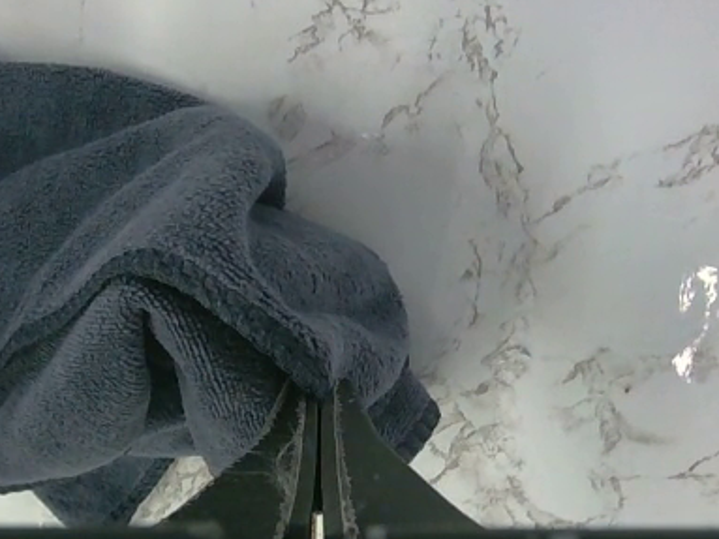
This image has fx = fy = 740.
Tell me the distance from the camera to pixel 314,132.
a) 8.6 in
b) 4.5 in
-> a) 8.6 in
Quick one: depth of pixel 404,524?
a) 3.1 in
b) 5.4 in
c) 9.6 in
d) 17.0 in
-> a) 3.1 in
Checking: how far is pixel 14,500 from my camera right now?
a) 11.1 in
b) 5.4 in
c) 2.7 in
-> a) 11.1 in
checking depth order, pixel 258,21 or pixel 269,145 nearer the camera?
a) pixel 258,21
b) pixel 269,145
-> b) pixel 269,145
Check: pixel 21,231 nearer than 13 in to camera?
a) Yes
b) No
-> a) Yes
Please report the distance between the lens and pixel 70,171.
a) 5.4 in
b) 8.1 in
-> b) 8.1 in
